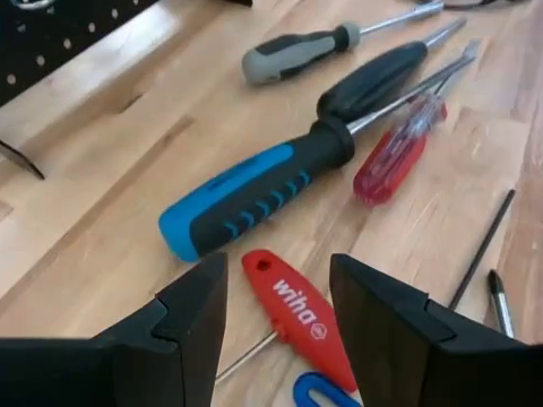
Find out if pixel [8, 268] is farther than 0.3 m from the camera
No

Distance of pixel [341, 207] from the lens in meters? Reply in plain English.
Looks like 0.231 m.

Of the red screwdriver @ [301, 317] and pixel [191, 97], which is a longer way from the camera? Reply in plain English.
Pixel [191, 97], by depth.

